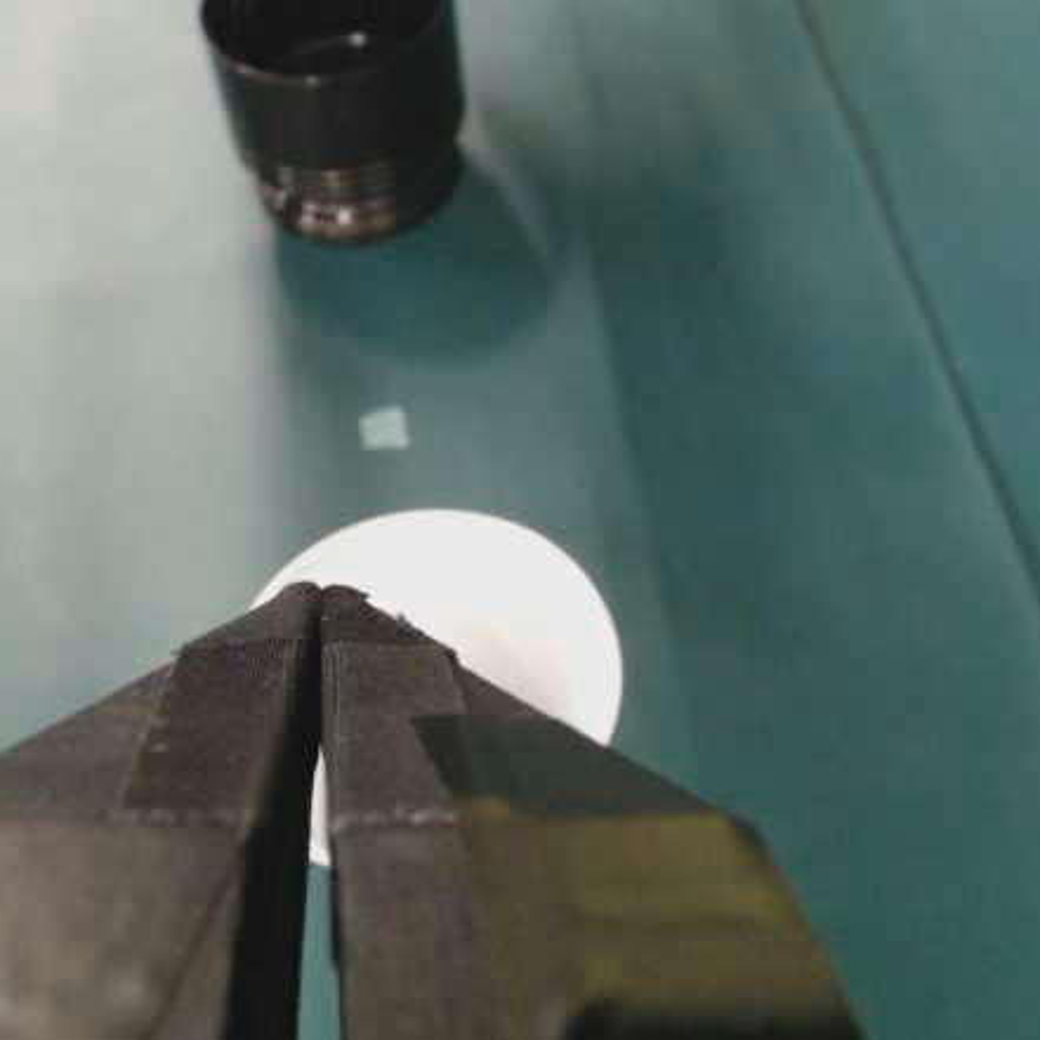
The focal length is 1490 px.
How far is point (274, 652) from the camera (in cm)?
10.3
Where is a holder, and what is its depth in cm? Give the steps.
Position in the image: (331, 104)
Edges: (229, 119), (461, 119)
Apparent size = 461 - 229 = 232 px
Physical size: about 6.6 cm
Distance = focal length * physical size / apparent size = 1490 * 6.6 / 232 = 42.4 cm
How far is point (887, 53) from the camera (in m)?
0.449
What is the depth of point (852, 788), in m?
0.329
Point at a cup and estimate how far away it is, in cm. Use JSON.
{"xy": [548, 637], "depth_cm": 34.6}
